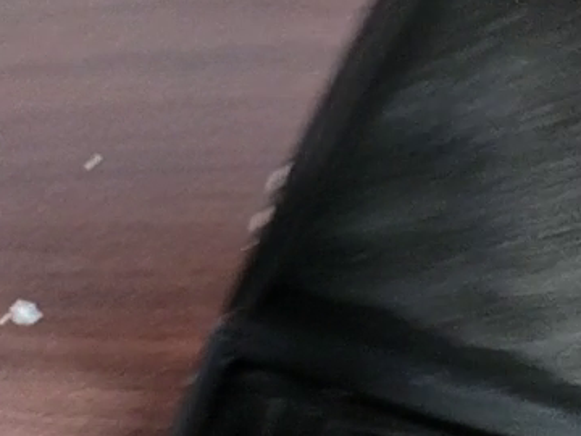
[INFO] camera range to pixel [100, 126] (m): 0.153
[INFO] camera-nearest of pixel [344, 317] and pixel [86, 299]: pixel [344, 317]
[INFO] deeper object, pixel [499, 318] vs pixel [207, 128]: pixel [207, 128]
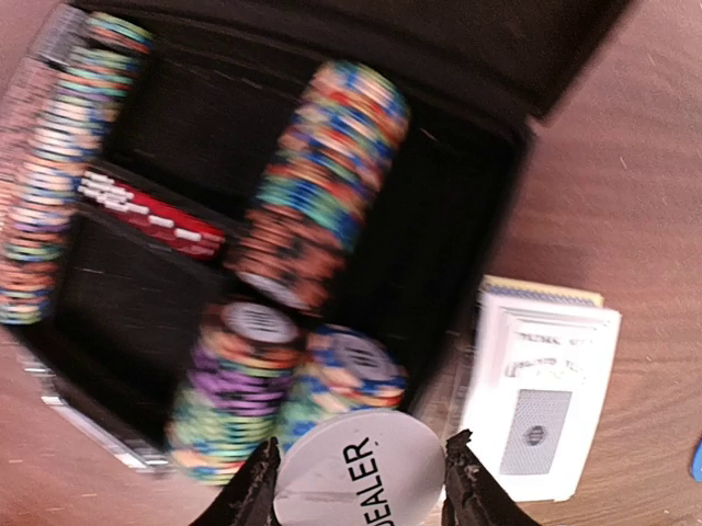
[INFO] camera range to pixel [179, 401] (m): 0.140
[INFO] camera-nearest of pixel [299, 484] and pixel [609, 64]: pixel [299, 484]
